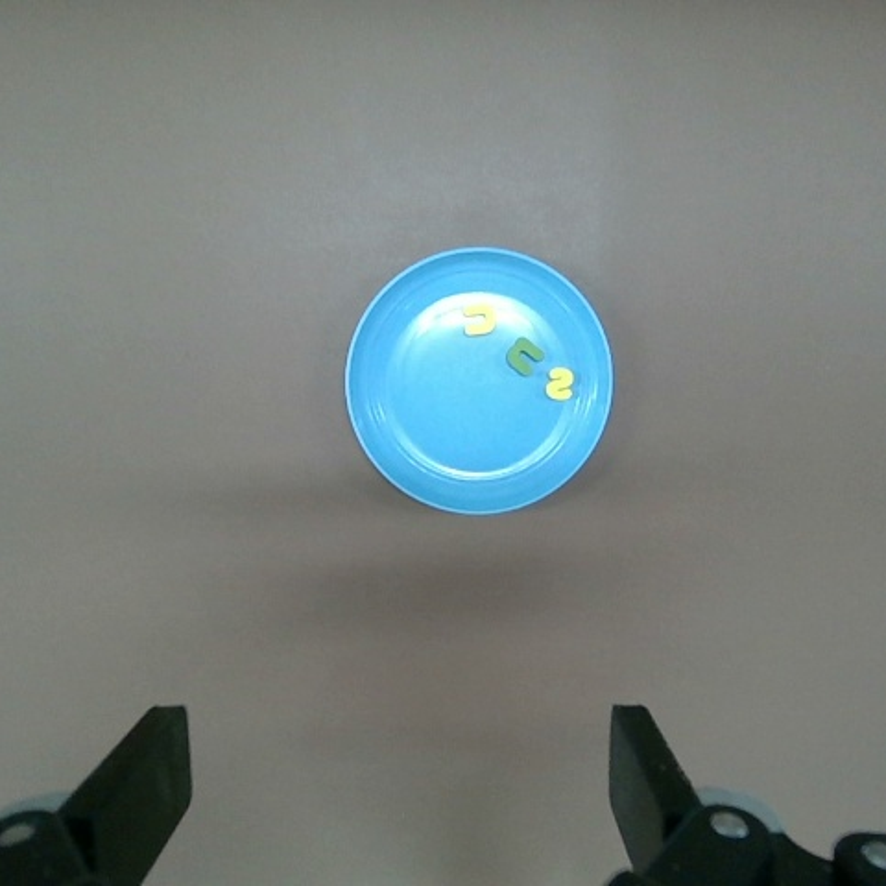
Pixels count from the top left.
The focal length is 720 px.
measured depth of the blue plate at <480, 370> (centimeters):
54.4
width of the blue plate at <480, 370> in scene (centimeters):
19.7
